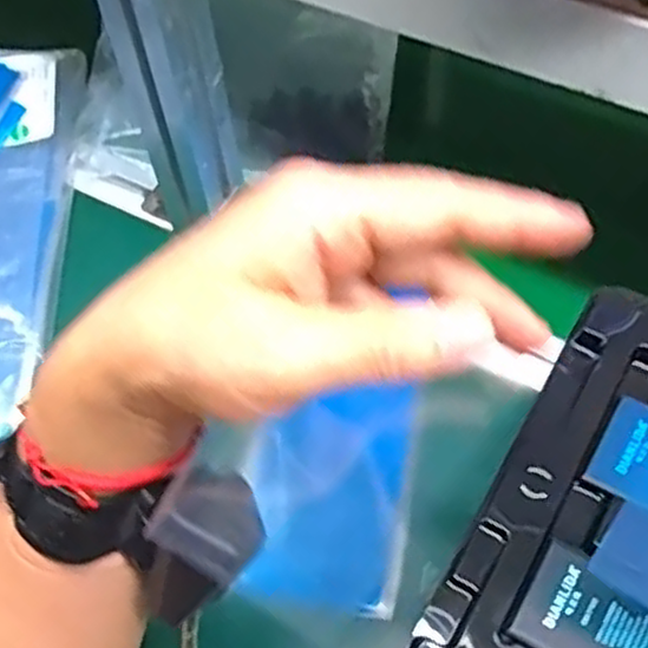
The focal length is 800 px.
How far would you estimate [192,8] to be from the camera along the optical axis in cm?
43.9

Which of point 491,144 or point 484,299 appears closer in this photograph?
point 484,299

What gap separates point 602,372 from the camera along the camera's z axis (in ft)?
1.13

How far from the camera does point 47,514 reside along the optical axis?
27.1 centimetres

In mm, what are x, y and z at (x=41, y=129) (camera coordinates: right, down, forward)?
(-206, -138, 606)

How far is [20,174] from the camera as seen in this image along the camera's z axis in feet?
1.92

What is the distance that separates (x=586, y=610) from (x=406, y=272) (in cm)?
15.3

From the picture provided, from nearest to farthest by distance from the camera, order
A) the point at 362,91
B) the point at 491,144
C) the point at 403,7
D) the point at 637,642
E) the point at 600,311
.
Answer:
the point at 637,642, the point at 600,311, the point at 403,7, the point at 362,91, the point at 491,144

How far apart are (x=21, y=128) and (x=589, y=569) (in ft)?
1.65

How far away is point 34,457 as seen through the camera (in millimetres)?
267

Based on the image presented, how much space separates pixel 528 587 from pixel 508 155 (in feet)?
2.13

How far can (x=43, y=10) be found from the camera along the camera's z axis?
3.297ft

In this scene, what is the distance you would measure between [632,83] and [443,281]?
0.565 feet

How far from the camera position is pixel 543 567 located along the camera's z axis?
303 mm

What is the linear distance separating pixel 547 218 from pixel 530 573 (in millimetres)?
142

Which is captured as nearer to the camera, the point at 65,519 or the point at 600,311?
the point at 65,519

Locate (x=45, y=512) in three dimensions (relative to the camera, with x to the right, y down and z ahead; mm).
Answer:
(-97, 66, 271)

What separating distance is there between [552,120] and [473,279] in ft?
2.18

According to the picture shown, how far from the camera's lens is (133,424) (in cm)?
25.2

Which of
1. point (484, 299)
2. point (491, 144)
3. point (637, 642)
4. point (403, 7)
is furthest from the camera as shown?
point (491, 144)

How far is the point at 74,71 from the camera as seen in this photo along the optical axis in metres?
0.64

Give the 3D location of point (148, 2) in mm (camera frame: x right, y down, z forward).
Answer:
(-87, -154, 420)

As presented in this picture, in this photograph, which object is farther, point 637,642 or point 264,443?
point 264,443
